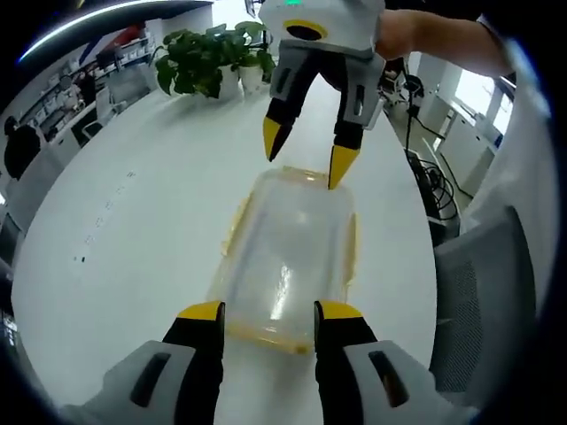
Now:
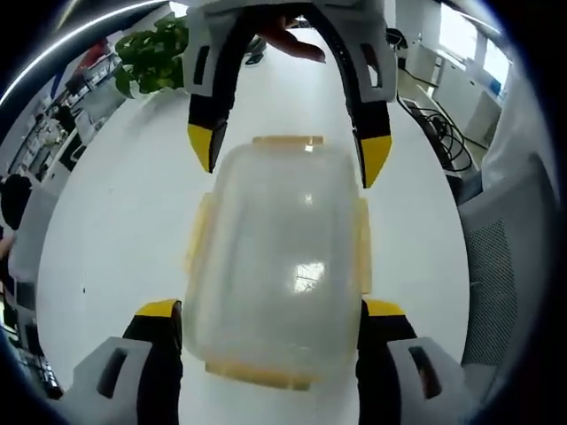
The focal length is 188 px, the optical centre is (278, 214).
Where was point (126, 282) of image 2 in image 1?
[134, 261]
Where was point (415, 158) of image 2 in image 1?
[405, 204]
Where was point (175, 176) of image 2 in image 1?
[201, 179]
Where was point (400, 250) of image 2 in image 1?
[380, 272]
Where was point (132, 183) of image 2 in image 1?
[154, 174]
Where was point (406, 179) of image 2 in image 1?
[393, 219]
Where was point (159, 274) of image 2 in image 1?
[173, 260]
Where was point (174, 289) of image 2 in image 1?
[187, 275]
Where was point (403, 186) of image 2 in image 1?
[390, 224]
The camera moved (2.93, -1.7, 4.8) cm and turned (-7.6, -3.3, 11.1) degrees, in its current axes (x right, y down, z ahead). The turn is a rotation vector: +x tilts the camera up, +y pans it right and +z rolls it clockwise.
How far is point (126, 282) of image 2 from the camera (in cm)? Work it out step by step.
In image 1: (134, 261)
Lens distortion: too large to triangulate
Depth by eye ≈ 19.0 cm
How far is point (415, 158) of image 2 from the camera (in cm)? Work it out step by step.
In image 1: (405, 204)
Lens distortion: too large to triangulate
Depth by eye ≈ 21.5 cm
